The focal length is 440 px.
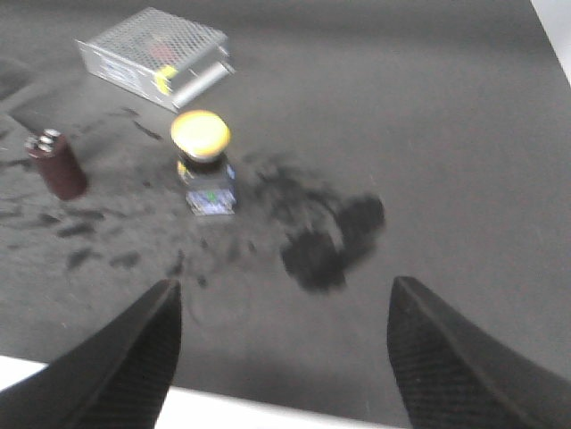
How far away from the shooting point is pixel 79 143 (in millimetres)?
420

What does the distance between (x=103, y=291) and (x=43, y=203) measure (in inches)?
4.31

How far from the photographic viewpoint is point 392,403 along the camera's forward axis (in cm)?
26.7

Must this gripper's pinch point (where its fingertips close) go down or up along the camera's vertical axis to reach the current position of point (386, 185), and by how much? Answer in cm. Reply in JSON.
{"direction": "up", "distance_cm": 4.3}

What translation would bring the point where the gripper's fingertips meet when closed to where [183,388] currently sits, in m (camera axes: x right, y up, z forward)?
(-0.062, -0.085, 0.151)

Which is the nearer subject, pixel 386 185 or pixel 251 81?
pixel 386 185

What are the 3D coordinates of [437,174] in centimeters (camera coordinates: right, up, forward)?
(13.6, 2.2, 39.5)

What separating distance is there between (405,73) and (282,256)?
286mm

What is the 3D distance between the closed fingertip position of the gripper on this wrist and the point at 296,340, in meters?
0.183

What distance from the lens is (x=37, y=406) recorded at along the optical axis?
2.51 inches

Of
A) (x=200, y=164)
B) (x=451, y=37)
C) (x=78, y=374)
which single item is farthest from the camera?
(x=451, y=37)

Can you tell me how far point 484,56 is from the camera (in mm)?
528

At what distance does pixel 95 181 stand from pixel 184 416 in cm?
22.6

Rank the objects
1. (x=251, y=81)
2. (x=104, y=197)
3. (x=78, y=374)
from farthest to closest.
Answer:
1. (x=251, y=81)
2. (x=104, y=197)
3. (x=78, y=374)

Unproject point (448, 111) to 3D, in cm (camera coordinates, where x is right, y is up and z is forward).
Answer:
(16.8, 9.1, 45.8)

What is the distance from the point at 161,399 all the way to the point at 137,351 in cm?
2.3

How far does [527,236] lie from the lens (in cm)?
35.0

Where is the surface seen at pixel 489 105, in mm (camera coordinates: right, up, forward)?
(212, 98, 464)

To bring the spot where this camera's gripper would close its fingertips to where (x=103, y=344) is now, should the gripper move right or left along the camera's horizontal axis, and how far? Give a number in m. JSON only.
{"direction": "left", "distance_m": 0.034}

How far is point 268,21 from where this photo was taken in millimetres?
582

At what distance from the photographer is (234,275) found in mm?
325

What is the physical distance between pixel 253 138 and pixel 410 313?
341 millimetres

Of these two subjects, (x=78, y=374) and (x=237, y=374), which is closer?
(x=78, y=374)

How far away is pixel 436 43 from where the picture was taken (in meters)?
0.548

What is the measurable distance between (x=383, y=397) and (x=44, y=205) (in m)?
0.299

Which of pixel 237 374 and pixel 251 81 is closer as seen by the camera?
pixel 237 374

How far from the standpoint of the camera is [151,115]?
1.469 ft
